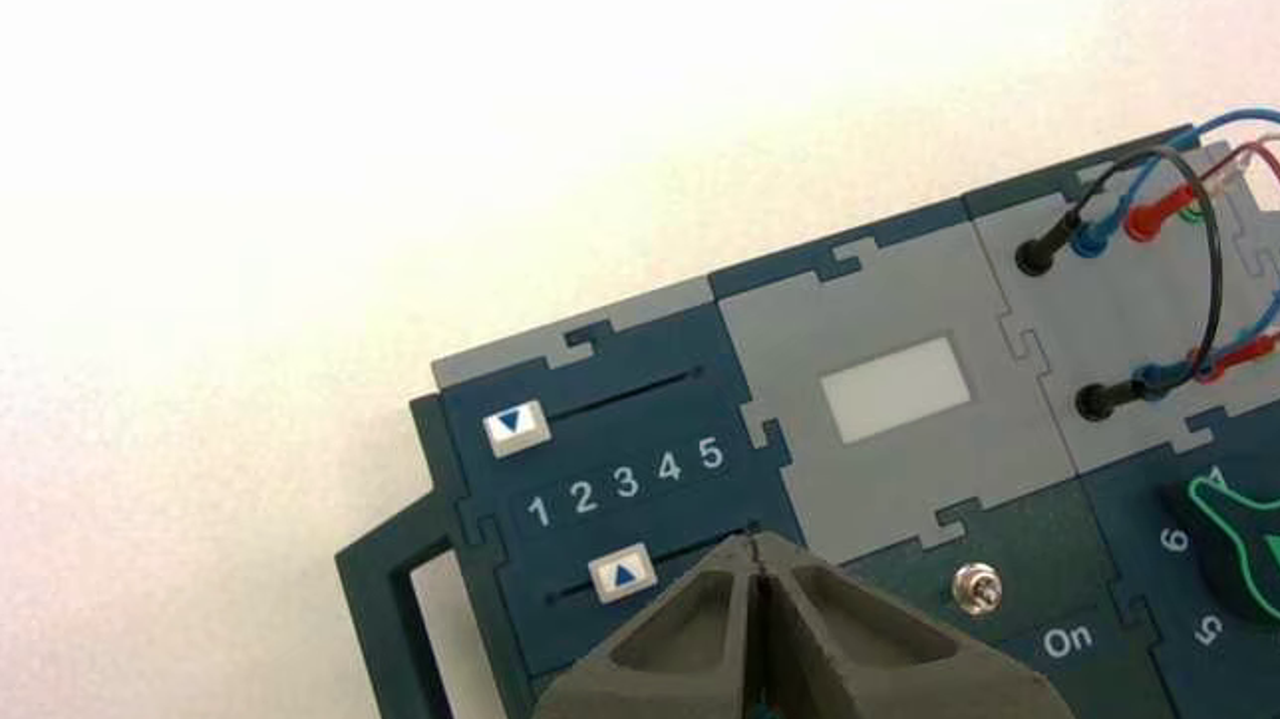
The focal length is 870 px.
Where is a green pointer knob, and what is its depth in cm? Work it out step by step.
Location: (1277, 545)
Edges: (1249, 617), (1276, 499)
Apparent size = √((1276 - 1249)² + (617 - 499)²) = 121 px
True size ≈ 4.0 cm
Distance = focal length × true size / apparent size = 870 × 4.0 / 121 = 28.8 cm
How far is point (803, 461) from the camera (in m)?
0.29
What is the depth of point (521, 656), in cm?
27.5
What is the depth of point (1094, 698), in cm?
28.7
